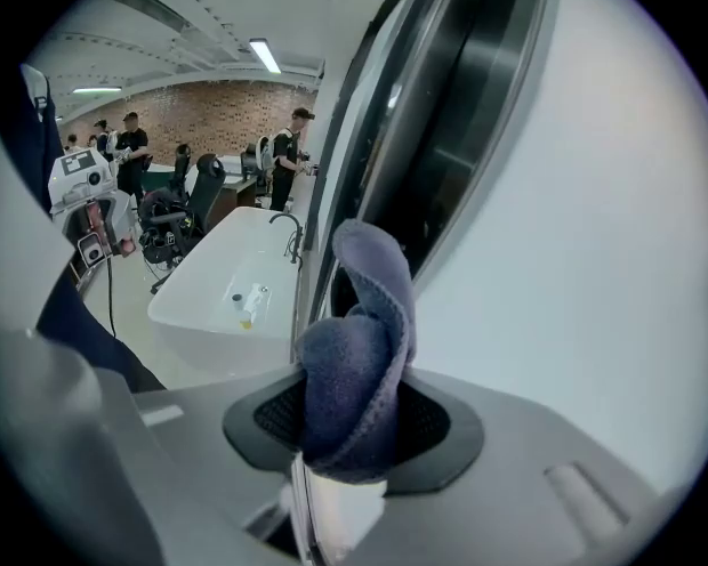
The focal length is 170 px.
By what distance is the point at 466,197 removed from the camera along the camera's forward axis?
9.5 cm

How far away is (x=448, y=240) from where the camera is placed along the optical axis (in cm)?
11.3

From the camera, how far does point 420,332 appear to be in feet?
0.452

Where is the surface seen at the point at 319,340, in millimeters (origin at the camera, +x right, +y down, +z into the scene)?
(-19, 31, 89)

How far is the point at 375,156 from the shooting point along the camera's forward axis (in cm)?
14.6

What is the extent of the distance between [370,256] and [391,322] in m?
0.041

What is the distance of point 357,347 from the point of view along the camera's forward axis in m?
0.085

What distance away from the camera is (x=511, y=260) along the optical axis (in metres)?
0.076

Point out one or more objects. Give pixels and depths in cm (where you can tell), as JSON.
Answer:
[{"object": "bunched cloth", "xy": [361, 371], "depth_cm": 8.1}, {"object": "glass", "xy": [584, 279]}]

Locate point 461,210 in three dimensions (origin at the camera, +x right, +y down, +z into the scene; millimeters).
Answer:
(73, -49, 100)

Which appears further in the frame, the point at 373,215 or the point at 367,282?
the point at 373,215

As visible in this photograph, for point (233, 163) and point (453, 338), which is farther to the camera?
point (233, 163)

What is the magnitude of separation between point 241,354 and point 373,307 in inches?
34.39

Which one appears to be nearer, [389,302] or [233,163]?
[389,302]

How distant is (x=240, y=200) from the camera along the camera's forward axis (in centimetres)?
170.9

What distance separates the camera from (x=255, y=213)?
5.157 feet

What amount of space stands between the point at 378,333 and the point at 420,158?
0.493ft

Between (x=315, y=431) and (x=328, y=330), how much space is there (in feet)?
0.193
